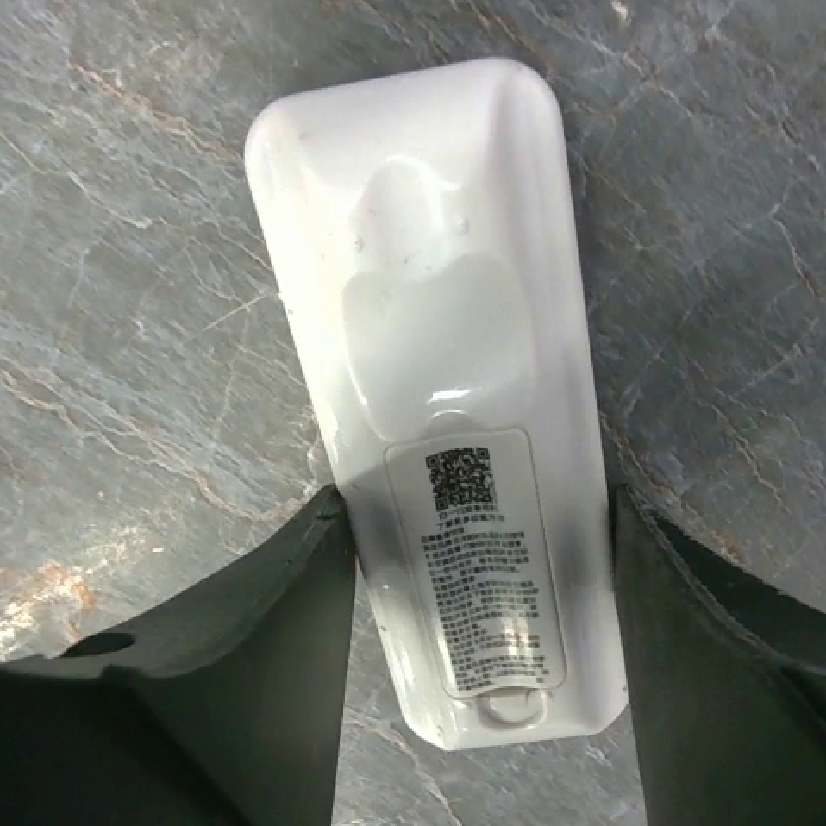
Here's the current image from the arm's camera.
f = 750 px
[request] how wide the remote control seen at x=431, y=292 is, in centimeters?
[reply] About 4.7 cm, judging by the image.
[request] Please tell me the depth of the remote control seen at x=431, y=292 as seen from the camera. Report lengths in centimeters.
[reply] Close to 11.4 cm.
